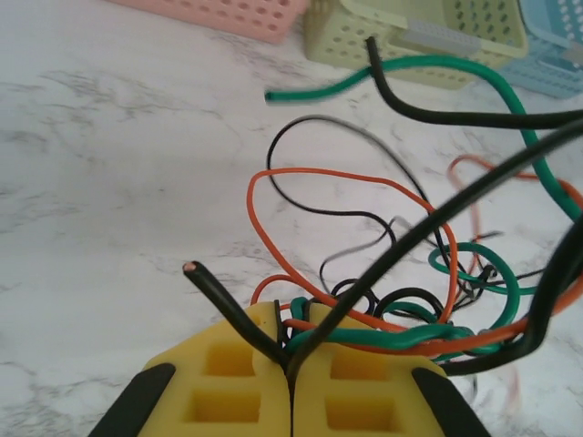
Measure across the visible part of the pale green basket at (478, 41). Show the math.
Physical span ≈ 21.4 cm
Edges: (304, 34), (525, 34)
Span in pixels = 525 − 304 = 221 px
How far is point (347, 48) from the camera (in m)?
0.326
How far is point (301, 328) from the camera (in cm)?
7.8
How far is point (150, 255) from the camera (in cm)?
25.6
